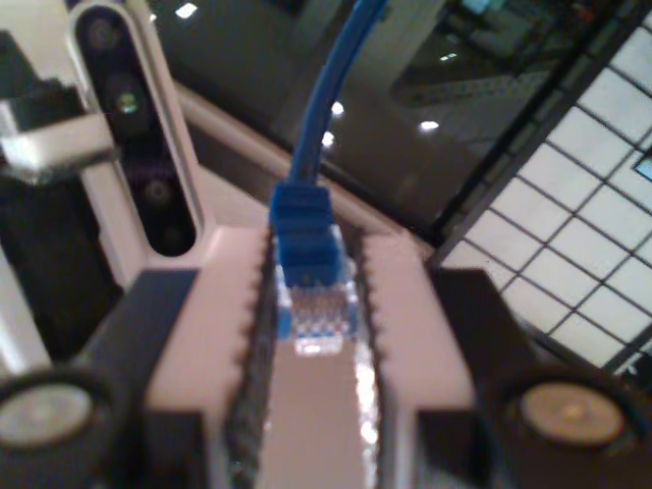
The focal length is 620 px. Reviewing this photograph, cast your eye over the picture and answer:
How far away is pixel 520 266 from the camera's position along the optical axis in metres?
2.321

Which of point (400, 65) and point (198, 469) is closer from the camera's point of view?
point (198, 469)

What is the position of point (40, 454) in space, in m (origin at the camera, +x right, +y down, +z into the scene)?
(-0.030, 0.022, 0.067)

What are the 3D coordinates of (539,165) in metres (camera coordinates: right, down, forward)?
(0.772, -0.297, 2.231)

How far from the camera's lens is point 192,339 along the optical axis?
84 millimetres

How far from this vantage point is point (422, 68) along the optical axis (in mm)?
2405

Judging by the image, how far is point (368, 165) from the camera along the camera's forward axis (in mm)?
2495

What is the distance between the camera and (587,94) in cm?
218.8

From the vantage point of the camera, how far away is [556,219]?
7.419ft

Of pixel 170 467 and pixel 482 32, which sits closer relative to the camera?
pixel 170 467

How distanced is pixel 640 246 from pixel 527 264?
1.333ft

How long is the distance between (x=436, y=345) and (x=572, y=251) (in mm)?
2375

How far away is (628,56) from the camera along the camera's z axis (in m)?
2.153

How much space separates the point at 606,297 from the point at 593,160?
1.684 feet

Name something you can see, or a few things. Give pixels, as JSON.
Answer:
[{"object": "cable", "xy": [328, 93]}]

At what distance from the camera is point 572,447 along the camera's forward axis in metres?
0.067

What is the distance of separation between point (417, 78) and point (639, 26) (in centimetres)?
77.2
